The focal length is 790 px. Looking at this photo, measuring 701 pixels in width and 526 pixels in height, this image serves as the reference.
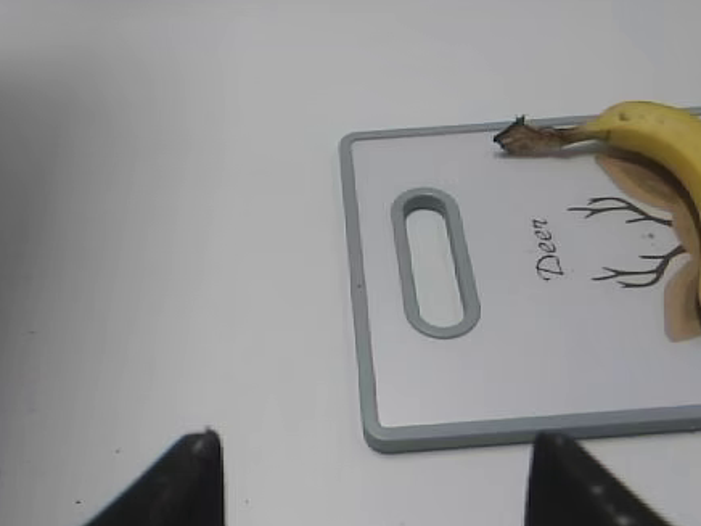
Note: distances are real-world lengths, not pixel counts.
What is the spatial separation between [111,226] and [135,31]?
20.8cm

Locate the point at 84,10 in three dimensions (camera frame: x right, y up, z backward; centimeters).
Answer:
(-21.0, 19.9, -63.7)

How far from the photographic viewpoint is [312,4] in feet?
2.076

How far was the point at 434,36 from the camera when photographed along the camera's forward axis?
598mm

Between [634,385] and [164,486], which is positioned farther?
[634,385]

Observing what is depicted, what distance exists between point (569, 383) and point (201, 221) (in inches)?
9.17

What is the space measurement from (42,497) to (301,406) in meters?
0.125

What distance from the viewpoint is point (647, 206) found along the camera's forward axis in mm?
466

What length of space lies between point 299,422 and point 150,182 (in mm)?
201

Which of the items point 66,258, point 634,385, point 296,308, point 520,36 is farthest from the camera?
point 520,36

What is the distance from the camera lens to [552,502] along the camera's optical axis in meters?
0.105

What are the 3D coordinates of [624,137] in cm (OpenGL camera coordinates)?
(16.7, 7.6, -48.1)

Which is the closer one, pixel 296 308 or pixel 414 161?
pixel 296 308

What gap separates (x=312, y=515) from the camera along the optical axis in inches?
13.86

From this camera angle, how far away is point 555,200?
47.3cm

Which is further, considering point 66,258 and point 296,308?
point 66,258

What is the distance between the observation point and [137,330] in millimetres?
425

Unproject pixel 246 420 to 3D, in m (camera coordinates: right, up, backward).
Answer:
(-0.051, -0.077, -0.386)

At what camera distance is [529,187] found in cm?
48.1

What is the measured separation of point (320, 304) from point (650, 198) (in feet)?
0.681

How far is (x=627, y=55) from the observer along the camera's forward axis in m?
0.574

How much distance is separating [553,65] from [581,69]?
0.064ft

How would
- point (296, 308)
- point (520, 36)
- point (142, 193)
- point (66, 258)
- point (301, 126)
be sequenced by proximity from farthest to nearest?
point (520, 36), point (301, 126), point (142, 193), point (66, 258), point (296, 308)
